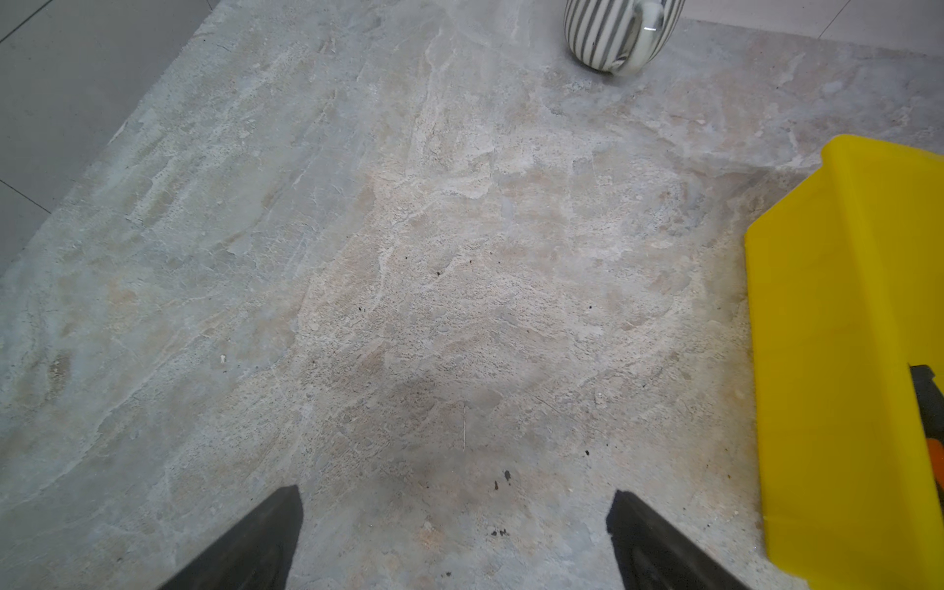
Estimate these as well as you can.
**How big a vertical shift, in the tool frame, aims the gripper at the grey striped mug at (x=612, y=31)?**
up by 6.2 inches

**Along the direction of approach, how far does the grey striped mug at (x=612, y=31) lie ahead of the tips?**
11.4 inches

**Relative to where the hand is now, is the grey striped mug at (x=612, y=31) left or right?**
right

